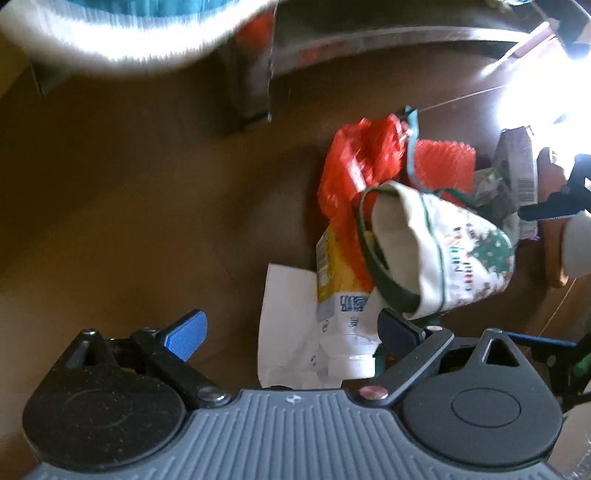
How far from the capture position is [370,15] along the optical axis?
0.639 ft

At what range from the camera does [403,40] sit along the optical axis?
247mm

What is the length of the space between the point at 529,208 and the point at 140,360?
0.395m

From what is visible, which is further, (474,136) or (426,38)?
(474,136)

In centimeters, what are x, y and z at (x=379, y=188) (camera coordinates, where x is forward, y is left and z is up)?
(21.9, -7.2, 4.7)

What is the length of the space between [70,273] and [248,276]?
23.0 cm

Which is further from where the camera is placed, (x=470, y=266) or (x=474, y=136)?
(x=474, y=136)

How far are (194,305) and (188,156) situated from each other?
6.49 inches

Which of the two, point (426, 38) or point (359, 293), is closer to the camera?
point (359, 293)

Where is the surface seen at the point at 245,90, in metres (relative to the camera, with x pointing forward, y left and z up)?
(0.231, 0.044, 0.147)

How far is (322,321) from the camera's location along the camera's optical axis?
0.208 m

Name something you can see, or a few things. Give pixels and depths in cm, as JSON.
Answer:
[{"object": "red plastic bag", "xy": [355, 166], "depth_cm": 22.3}]

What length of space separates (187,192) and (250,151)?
82mm

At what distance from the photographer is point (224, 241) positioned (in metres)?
0.286

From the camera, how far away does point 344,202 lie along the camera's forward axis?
218 mm

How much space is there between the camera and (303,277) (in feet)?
0.756

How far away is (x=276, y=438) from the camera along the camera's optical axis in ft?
0.146

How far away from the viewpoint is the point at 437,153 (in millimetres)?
272
